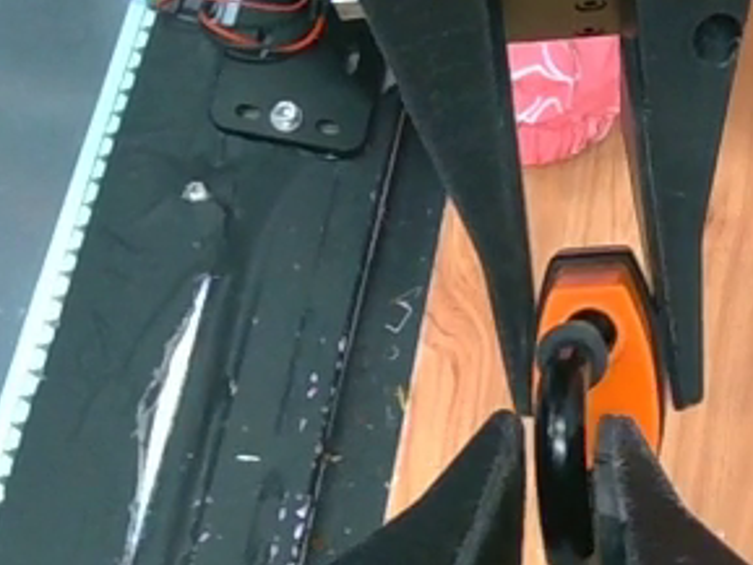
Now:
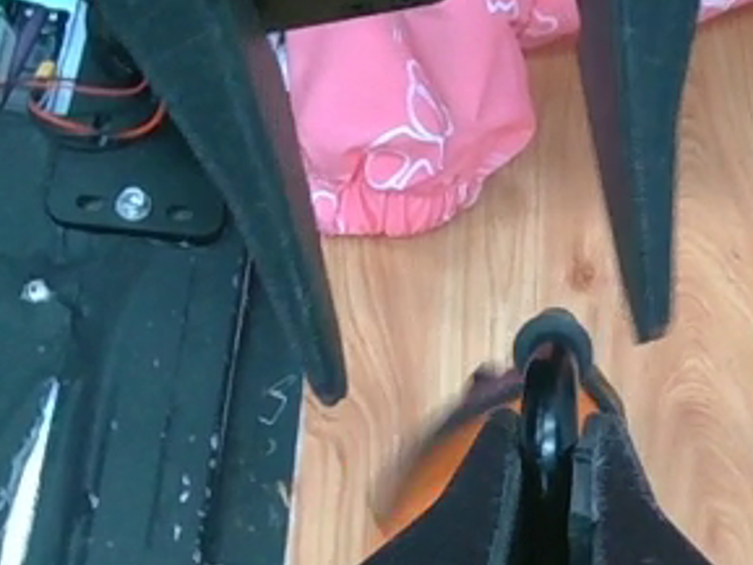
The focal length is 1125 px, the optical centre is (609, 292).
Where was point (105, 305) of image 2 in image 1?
[255, 209]
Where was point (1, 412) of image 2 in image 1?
[159, 299]
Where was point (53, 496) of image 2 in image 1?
[199, 379]
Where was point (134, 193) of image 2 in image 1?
[287, 106]
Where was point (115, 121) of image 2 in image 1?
[276, 34]
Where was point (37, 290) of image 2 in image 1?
[197, 190]
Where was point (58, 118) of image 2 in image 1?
[225, 30]
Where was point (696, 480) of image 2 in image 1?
out of view
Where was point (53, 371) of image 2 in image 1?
[206, 265]
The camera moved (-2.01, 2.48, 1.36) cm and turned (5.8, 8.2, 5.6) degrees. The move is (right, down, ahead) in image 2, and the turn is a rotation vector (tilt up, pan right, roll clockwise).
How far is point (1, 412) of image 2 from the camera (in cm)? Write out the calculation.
In image 1: (159, 299)
Lens distortion: small
With the camera's turn undone = (159, 299) rotated by (-5.8, -8.2, -5.6) degrees = (-36, 474)
Disparity in y = 474 - 412 = 62 px
Pixels from centre = 474 - 292 = 182 px
Depth = (focal length × move down - pixels from centre × move ahead) / disparity = (1125 × 2.48 - 182 × 1.36) / 62 = (2790 - 247.52) / 62 = 2542.48 / 62 = 41.0 cm
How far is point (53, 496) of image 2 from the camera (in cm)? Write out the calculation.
In image 1: (199, 379)
Lens distortion: small
With the camera's turn undone = (199, 379) rotated by (-5.8, -8.2, -5.6) degrees = (15, 556)
Disparity in y = 556 - 496 = 60 px
Pixels from centre = 556 - 292 = 264 px
Depth = (focal length × move down - pixels from centre × move ahead) / disparity = (1125 × 2.48 - 264 × 1.36) / 60 = (2790 - 359.04) / 60 = 2430.96 / 60 = 40.5 cm
